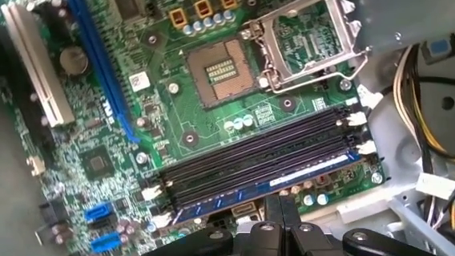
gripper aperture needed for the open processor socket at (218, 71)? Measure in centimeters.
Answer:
Approx. 4 centimeters.
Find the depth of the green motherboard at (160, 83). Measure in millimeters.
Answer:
Approx. 228 millimeters.
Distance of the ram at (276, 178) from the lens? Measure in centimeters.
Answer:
Approx. 22 centimeters.
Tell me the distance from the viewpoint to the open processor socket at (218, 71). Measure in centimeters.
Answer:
Approx. 23 centimeters.
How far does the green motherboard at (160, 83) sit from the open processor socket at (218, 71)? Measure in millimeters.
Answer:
Approx. 43 millimeters.
